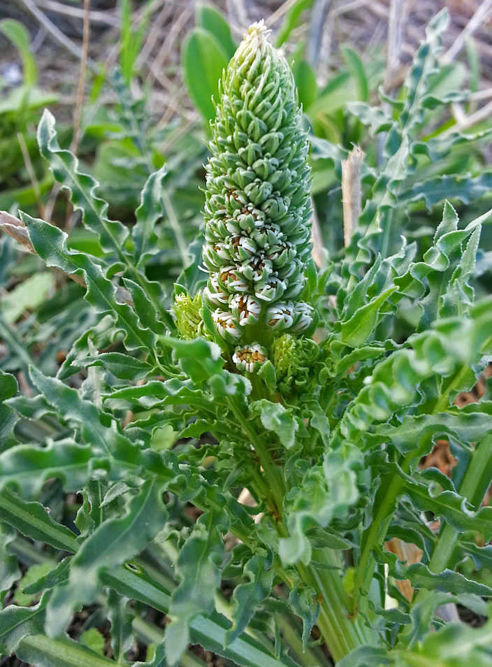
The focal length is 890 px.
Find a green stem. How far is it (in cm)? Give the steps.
Position in the image: (391, 497)
Endpoints: (351, 608), (465, 365)
Size in the image = √((465 - 351)² + (608 - 365)²) = 268 px
Actual size ≈ 8.5 cm
Distance = focal length × actual size / size in the image = 890 × 8.5 / 268 = 28.2 cm
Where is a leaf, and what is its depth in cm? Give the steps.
Position in the image: (107, 553)
Endpoints: (45, 628), (160, 484)
Size in the image = √((160 - 45)² + (628 - 484)²) = 184 px
Actual size ≈ 4.7 cm
Distance = focal length × actual size / size in the image = 890 × 4.7 / 184 = 22.7 cm
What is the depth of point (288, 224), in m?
0.27
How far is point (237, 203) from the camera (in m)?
0.26
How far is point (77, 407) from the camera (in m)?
0.25
